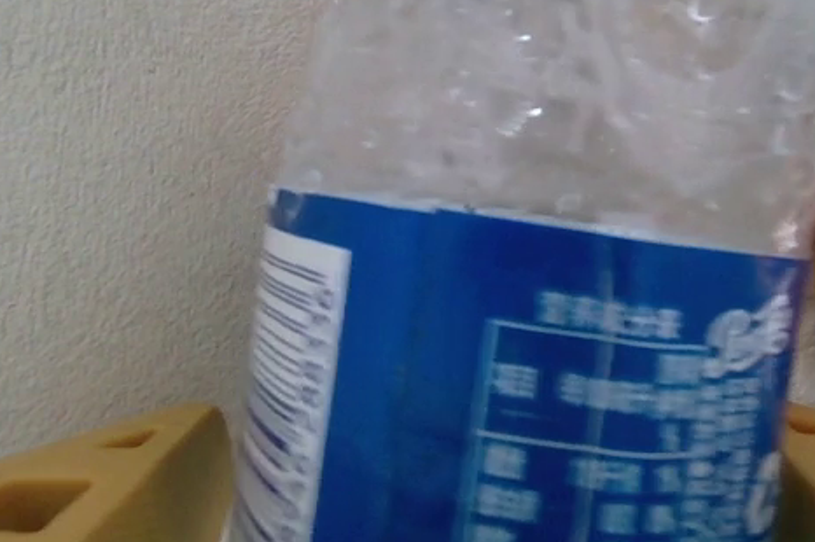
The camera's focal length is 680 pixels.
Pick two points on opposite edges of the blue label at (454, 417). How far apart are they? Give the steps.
Actual size ~ 4.8 cm
Edges: (251, 396), (776, 451)
Apparent size = sqrt((776 - 251)**2 + (451 - 396)**2) = 528 px
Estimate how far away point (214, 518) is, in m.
0.09
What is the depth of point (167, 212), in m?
0.09
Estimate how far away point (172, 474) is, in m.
0.08
